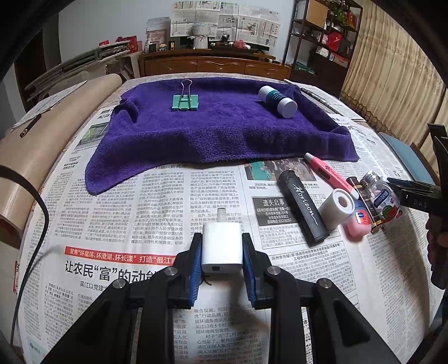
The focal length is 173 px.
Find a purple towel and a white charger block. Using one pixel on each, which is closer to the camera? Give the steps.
Purple towel: at (212, 132), depth: about 16.0 cm
White charger block: at (221, 246), depth: about 9.9 cm
Compare the depths: 9.9 < 16.0
Closer to the camera: white charger block
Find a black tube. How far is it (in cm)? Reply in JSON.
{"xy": [304, 207], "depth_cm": 14.4}
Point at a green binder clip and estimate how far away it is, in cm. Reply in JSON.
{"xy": [186, 101], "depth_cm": 24.2}
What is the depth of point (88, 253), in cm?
10.8
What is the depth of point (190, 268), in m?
0.078
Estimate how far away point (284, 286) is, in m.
0.062
